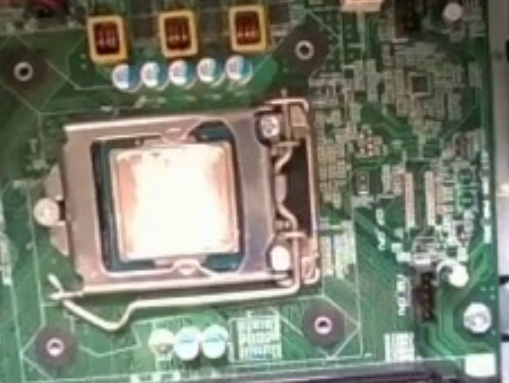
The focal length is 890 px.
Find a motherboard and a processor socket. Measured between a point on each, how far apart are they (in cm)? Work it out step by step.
Motherboard: at (70, 68), depth ~ 23.7 cm
Processor socket: at (170, 208), depth ~ 23.8 cm
Gap across the image ~ 4.6 cm
Depth gap = 23.8 - 23.7 = 0.1 cm
Total distance = sqrt(gap across the image**2 + depth gap**2) = sqrt(4.6**2 + 0.1**2) = 4.6 cm
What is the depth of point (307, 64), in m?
0.24
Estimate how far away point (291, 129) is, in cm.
23.8
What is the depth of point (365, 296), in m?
0.25
